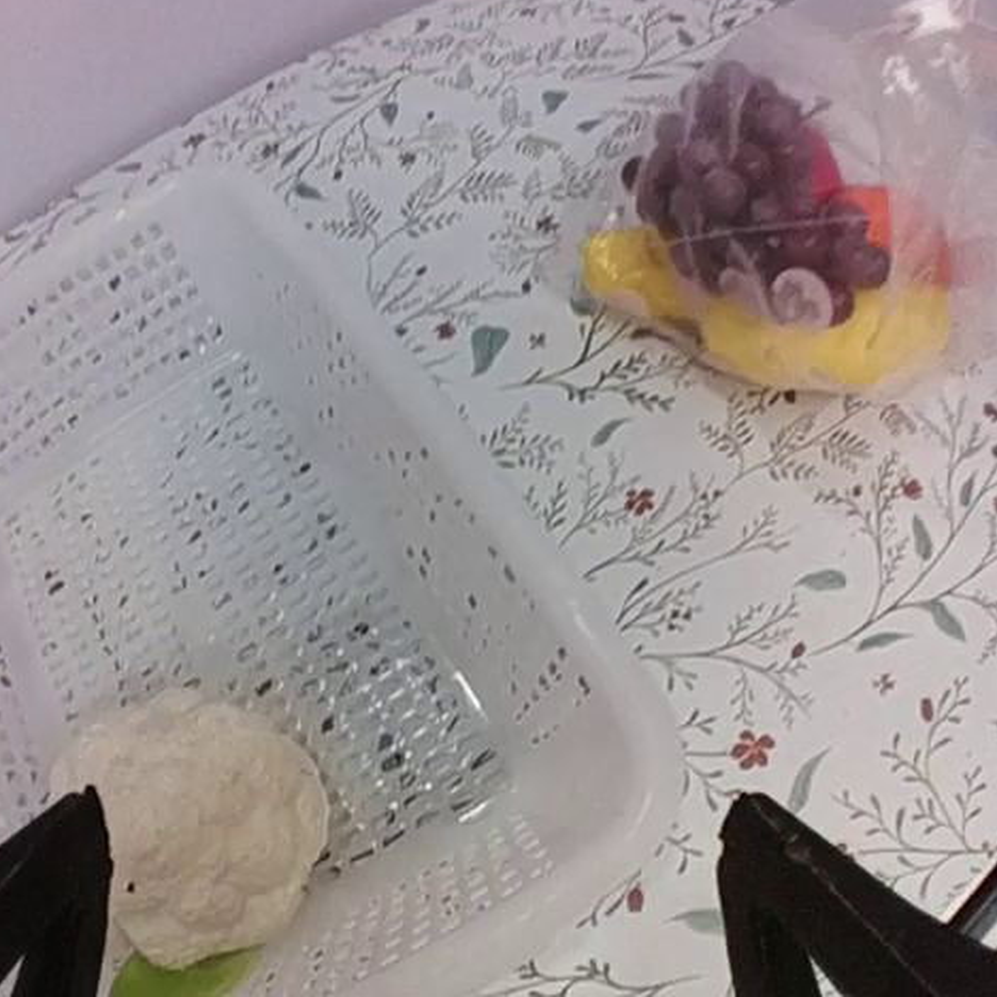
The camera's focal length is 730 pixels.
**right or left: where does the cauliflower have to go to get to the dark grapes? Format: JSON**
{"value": "right"}

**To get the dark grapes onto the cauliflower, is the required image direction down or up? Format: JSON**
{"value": "down"}

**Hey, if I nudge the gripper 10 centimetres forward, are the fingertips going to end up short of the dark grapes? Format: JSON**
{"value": true}

